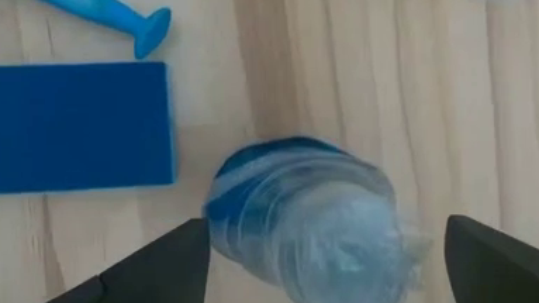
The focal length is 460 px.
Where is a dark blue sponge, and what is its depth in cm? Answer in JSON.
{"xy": [61, 127], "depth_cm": 22.6}
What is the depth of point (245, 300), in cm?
25.7
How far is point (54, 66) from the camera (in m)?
0.225
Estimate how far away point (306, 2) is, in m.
0.250
